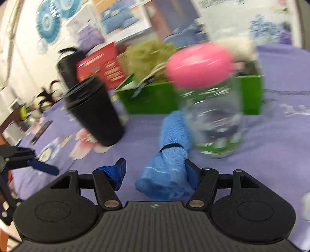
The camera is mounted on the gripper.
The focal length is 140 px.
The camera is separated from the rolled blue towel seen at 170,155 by 0.14 m.
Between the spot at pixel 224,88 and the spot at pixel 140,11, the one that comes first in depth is the spot at pixel 224,88.
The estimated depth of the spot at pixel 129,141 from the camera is 0.26 m.
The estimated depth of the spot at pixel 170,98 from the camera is 0.25 m.
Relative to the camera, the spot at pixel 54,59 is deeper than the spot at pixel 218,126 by 0.53 m.
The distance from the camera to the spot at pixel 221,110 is 0.13 m.
